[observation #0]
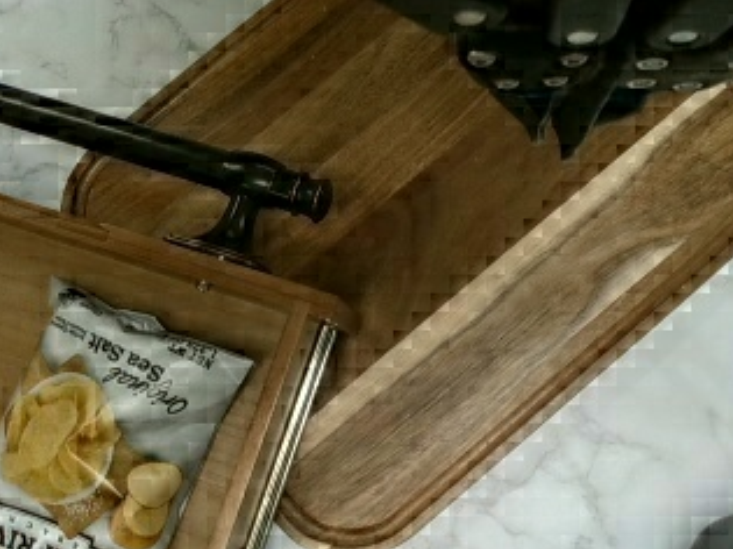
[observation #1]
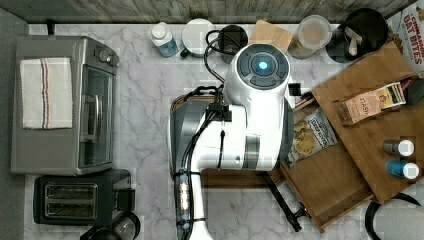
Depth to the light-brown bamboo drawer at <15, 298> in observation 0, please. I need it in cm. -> 43.3
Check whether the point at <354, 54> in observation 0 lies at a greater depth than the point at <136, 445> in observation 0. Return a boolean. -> True
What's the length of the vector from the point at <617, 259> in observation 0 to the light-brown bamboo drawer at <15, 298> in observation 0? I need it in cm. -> 35.5
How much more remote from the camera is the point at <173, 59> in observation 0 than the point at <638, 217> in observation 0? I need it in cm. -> 6.6
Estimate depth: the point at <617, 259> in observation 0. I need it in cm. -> 42.2
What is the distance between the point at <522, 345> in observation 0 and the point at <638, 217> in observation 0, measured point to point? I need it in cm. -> 10.6
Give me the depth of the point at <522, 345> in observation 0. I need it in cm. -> 41.9
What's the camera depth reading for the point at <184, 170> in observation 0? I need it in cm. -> 38.9
